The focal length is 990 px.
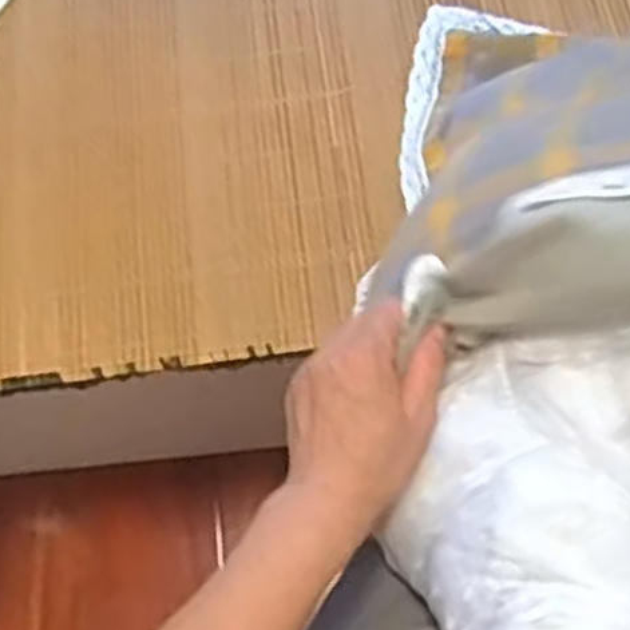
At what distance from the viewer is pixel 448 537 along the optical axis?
0.50 meters

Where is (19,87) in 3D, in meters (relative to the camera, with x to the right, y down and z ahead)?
(-0.258, -0.198, 0.846)

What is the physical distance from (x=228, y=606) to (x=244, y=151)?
0.43 metres

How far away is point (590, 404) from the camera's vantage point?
489mm

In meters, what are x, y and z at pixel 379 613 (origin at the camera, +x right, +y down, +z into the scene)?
(0.037, 0.170, 0.596)

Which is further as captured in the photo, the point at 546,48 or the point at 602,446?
the point at 546,48

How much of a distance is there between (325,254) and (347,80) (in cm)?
15.9

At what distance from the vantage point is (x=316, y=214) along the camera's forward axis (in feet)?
2.56

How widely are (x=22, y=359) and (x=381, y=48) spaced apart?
38.7 cm

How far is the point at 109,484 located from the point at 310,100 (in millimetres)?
529

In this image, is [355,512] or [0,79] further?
[0,79]

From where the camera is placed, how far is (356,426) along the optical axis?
0.52m

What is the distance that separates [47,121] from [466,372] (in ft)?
1.54

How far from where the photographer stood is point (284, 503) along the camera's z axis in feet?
1.68

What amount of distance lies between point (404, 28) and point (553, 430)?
0.45 metres

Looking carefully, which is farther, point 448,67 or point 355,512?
point 448,67

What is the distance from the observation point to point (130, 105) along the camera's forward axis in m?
0.83

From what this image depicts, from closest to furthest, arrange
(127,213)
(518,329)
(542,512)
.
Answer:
1. (542,512)
2. (518,329)
3. (127,213)

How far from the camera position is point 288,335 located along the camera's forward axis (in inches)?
29.69

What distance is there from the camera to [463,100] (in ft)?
2.48

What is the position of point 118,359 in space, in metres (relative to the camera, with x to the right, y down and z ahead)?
(-0.148, 0.032, 0.758)

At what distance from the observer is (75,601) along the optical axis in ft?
3.64

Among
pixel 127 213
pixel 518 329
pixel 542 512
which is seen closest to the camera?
pixel 542 512
